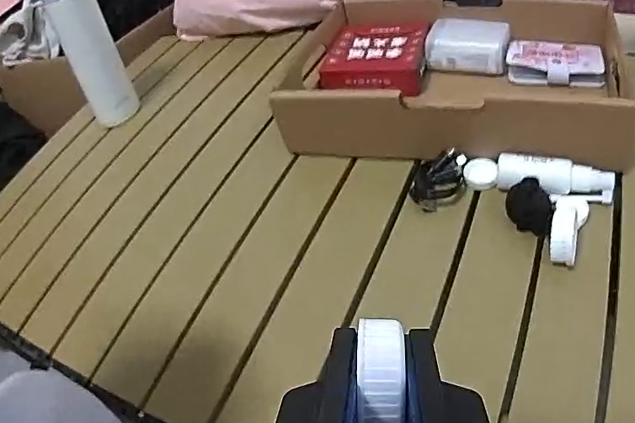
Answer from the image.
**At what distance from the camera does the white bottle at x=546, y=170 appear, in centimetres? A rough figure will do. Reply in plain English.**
From where the picture was taken, the white bottle at x=546, y=170 is about 38 cm away.

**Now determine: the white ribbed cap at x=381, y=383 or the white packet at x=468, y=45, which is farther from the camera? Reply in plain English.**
Measured from the camera, the farther of the white ribbed cap at x=381, y=383 and the white packet at x=468, y=45 is the white packet.

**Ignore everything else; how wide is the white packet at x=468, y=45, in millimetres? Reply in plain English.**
For the white packet at x=468, y=45, the width is 83 mm.

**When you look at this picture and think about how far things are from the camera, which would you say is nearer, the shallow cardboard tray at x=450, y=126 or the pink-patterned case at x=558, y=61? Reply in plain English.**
The nearer to the camera, of the shallow cardboard tray at x=450, y=126 and the pink-patterned case at x=558, y=61, is the shallow cardboard tray.

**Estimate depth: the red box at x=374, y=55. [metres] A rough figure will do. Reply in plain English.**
The z-distance from the camera to the red box at x=374, y=55 is 0.52 m.

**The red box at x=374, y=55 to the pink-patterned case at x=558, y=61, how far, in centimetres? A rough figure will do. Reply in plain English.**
Measured point to point, the red box at x=374, y=55 and the pink-patterned case at x=558, y=61 are 19 cm apart.

